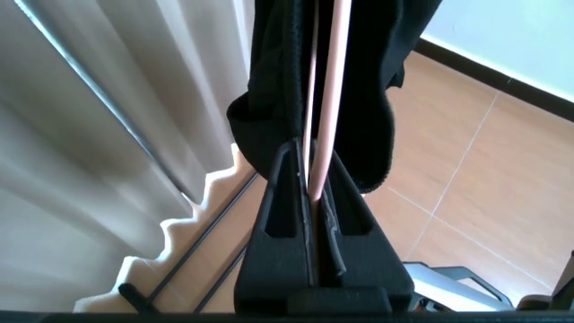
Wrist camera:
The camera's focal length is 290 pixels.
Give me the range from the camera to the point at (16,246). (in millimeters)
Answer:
621
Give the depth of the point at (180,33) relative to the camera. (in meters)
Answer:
0.674
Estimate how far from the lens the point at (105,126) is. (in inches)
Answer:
25.3
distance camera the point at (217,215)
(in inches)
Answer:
45.9
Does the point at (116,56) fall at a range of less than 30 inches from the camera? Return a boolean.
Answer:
True
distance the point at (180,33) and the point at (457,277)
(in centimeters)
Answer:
99.4
